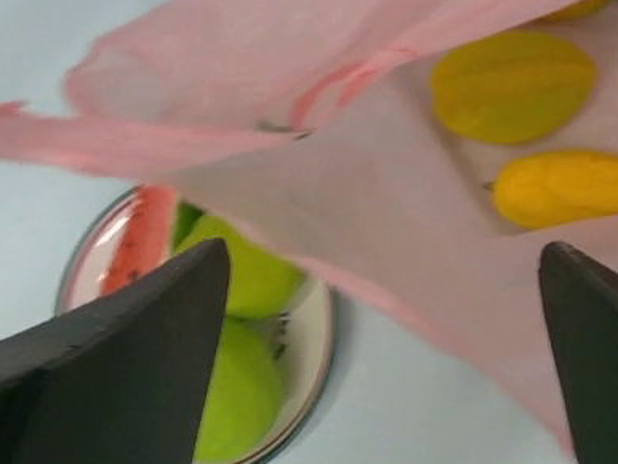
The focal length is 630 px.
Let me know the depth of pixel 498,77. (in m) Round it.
About 0.35 m.
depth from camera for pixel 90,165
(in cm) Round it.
Roughly 25 cm from the viewpoint.
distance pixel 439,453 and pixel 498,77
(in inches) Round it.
About 9 in, straight-line.
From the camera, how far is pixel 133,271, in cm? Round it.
Maybe 42 cm.
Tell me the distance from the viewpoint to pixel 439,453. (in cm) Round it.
Roughly 38 cm from the viewpoint.
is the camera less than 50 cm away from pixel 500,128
yep
